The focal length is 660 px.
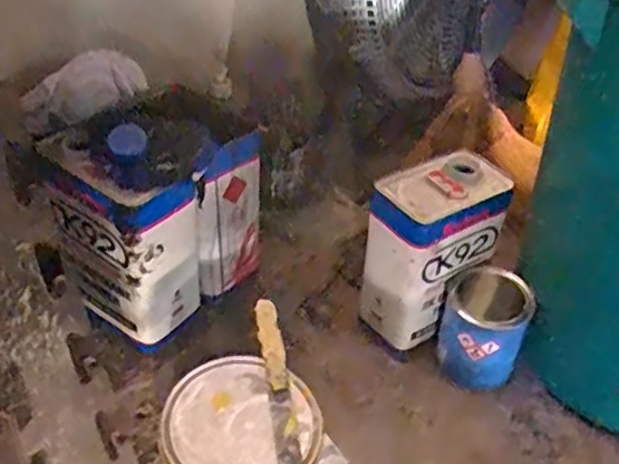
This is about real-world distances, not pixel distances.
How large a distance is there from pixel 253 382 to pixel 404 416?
0.886ft

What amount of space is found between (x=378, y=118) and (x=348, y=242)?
21.6cm

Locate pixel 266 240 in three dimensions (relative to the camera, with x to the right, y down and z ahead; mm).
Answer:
(-64, 12, 977)

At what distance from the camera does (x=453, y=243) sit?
32.57 inches

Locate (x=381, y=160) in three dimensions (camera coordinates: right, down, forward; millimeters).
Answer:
(126, -125, 1144)

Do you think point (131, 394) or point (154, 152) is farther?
point (131, 394)

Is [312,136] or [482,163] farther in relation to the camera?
[312,136]

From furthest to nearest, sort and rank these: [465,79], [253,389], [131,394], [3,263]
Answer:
[465,79] > [131,394] > [253,389] > [3,263]

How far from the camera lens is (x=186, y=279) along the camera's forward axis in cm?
82.5

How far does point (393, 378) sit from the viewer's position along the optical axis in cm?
89.8

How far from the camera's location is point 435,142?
1156 millimetres

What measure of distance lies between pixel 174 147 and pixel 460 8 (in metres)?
0.61

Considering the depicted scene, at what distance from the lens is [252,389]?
0.67 metres

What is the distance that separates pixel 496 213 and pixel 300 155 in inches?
13.47

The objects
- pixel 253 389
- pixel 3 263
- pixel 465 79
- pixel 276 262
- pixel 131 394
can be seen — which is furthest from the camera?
pixel 465 79

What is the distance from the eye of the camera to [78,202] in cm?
70.3

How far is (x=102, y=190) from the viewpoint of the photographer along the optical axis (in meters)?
0.71

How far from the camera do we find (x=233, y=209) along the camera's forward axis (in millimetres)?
846

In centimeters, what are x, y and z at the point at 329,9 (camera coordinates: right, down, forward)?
(3.0, -33.7, 99.9)

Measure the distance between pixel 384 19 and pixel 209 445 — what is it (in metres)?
0.68

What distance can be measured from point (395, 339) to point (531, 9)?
667mm

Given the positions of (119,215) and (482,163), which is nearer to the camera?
(119,215)

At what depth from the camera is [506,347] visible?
33.14 inches
